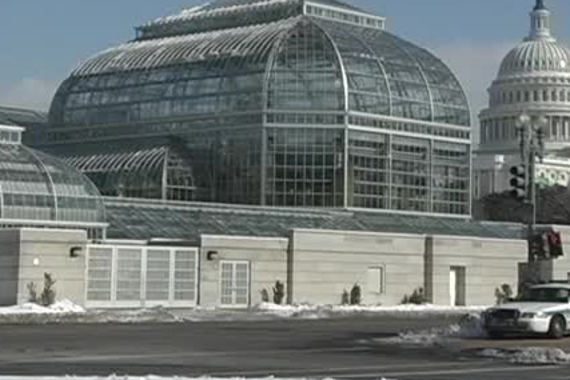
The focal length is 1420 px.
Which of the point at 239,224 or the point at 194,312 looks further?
the point at 239,224

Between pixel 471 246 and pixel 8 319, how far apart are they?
32856 mm

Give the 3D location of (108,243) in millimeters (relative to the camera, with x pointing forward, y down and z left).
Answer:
(60315, 2253, 7439)

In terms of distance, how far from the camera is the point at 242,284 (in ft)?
207

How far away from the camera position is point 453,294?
7139 cm

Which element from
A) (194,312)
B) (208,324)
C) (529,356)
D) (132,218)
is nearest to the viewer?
(529,356)

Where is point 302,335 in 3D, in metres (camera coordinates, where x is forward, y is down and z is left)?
(36.94, 3.78, -0.45)

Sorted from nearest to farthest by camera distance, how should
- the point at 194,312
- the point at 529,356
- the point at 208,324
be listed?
1. the point at 529,356
2. the point at 208,324
3. the point at 194,312

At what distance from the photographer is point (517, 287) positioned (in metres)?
74.3

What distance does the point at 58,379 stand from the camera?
17959mm

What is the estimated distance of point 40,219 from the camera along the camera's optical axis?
63.4 metres

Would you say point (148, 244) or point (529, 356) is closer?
point (529, 356)

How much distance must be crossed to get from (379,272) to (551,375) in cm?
4572

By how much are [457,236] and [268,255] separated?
13.1 meters

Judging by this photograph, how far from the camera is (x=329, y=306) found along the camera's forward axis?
62.8 metres

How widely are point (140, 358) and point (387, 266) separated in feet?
143

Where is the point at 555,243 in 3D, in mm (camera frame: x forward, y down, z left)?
(42827, 1621, -8213)

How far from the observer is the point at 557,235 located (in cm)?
4369

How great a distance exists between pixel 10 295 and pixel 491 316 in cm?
2481

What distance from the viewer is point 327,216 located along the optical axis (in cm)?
7570

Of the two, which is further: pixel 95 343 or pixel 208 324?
pixel 208 324

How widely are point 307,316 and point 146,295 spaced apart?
348 inches

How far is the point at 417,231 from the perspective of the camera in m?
75.6
